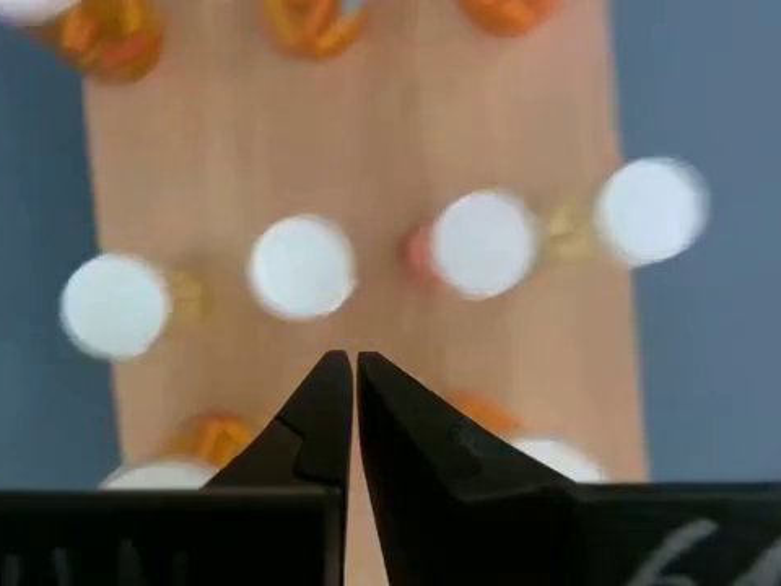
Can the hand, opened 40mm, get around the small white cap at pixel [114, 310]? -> yep
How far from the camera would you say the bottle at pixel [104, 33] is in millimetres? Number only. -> 173
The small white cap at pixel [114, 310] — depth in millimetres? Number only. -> 138
